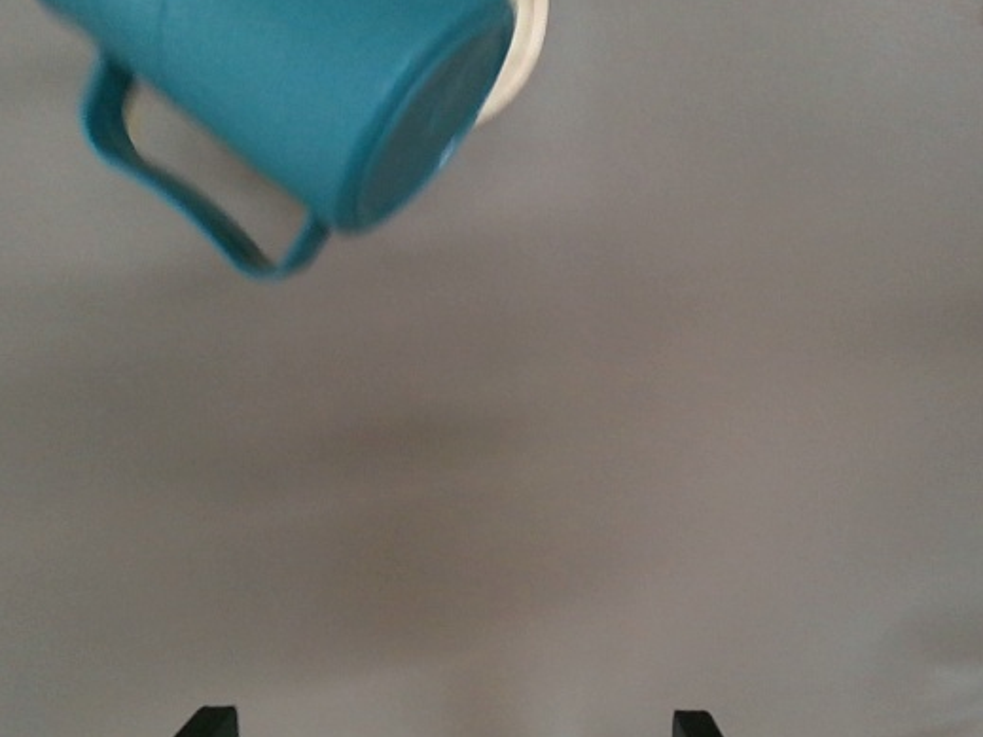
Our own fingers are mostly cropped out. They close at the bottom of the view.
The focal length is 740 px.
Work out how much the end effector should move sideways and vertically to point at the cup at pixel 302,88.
1.7 inches to the left, 6.0 inches up
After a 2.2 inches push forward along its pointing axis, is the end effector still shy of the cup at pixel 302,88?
no
